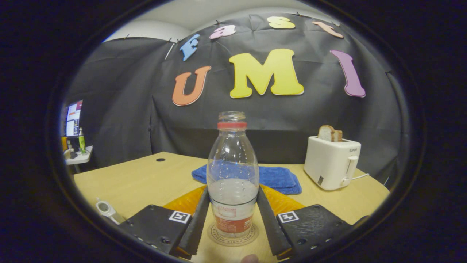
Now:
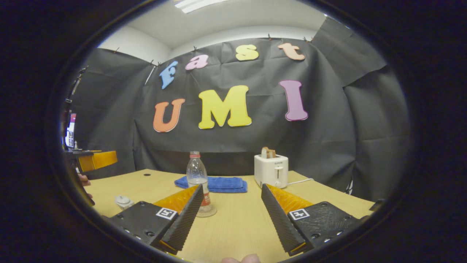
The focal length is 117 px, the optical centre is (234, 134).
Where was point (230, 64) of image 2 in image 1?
[264, 31]
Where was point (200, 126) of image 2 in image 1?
[232, 95]
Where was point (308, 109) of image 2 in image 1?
[364, 87]
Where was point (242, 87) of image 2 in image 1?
[285, 50]
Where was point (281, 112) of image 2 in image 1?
[339, 83]
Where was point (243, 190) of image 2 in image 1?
[297, 190]
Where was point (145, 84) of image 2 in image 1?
[164, 60]
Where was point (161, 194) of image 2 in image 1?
[166, 192]
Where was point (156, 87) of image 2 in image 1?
[176, 61]
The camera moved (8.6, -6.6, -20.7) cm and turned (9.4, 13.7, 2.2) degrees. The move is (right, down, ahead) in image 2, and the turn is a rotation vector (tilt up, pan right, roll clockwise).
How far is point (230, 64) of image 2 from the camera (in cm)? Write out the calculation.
In image 1: (264, 31)
Lens distortion: too large to triangulate
Estimated depth ≈ 83.0 cm
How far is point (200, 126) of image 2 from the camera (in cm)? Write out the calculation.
In image 1: (232, 95)
Lens distortion: too large to triangulate
Estimated depth ≈ 78.7 cm
